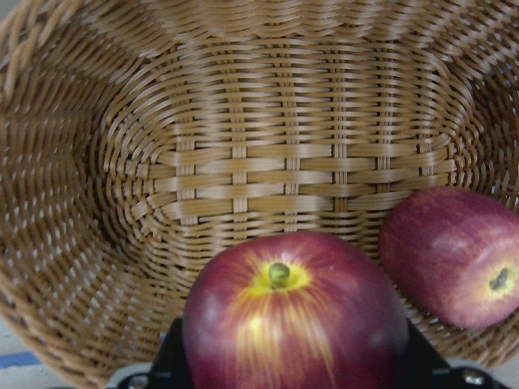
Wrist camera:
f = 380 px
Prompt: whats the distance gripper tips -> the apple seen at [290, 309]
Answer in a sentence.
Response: Distance is 4.8 centimeters.

